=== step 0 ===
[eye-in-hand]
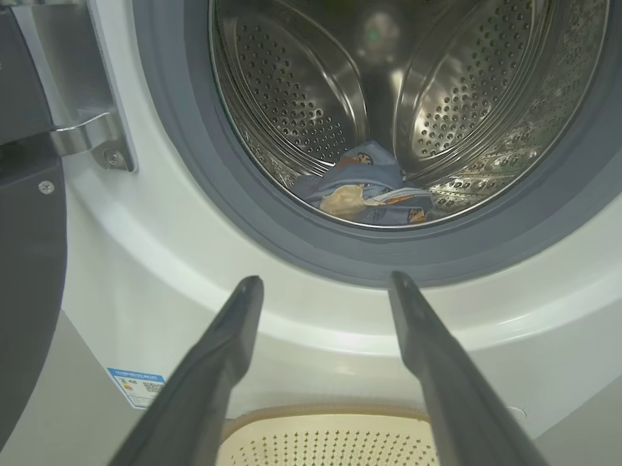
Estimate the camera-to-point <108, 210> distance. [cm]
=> 22.6 centimetres
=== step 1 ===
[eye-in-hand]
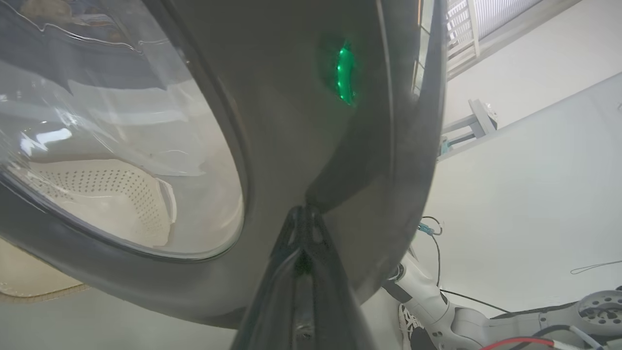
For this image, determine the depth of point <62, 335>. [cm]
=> 38.6 centimetres
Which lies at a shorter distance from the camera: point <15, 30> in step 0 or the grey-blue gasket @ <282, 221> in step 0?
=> point <15, 30> in step 0
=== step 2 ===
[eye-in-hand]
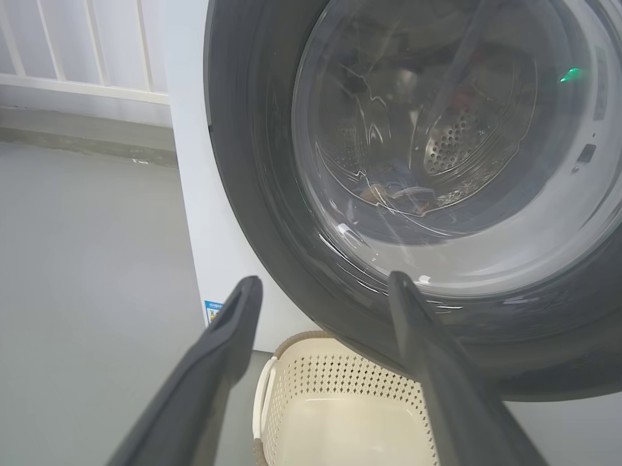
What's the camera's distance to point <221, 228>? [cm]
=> 42.9 centimetres
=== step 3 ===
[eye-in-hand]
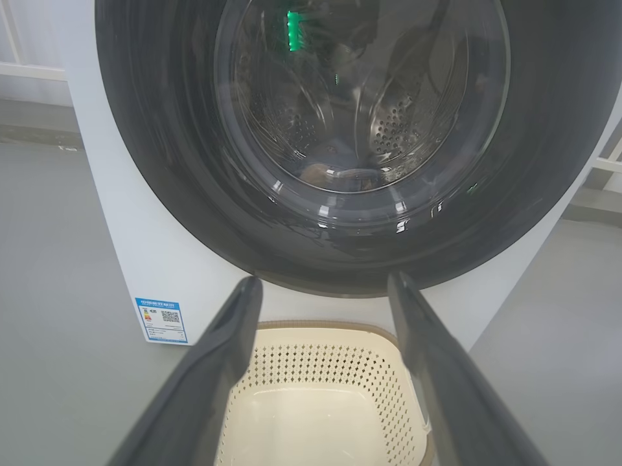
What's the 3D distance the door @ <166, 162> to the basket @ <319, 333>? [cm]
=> 31.4 centimetres
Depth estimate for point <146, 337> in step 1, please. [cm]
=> 46.4 centimetres
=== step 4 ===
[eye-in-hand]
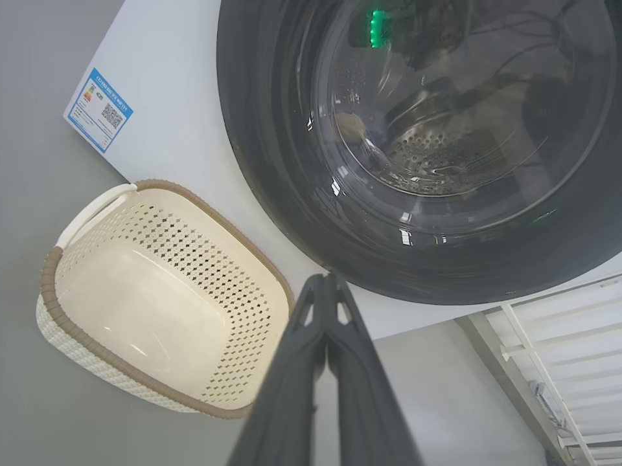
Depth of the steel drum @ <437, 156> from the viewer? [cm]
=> 33.9 centimetres
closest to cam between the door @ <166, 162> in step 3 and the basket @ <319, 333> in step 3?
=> the door
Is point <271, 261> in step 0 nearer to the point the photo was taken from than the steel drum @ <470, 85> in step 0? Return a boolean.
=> true
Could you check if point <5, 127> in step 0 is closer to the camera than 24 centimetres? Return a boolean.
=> true
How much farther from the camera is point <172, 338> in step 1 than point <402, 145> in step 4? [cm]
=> 14.3 centimetres
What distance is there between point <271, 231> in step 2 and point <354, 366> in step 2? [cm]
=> 27.7 centimetres
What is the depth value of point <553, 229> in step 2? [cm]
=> 36.0 centimetres
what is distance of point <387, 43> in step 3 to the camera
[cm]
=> 27.6 centimetres
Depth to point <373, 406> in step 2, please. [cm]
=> 53.0 centimetres
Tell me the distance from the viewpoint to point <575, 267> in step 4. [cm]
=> 31.2 centimetres
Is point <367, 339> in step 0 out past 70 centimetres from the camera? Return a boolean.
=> false
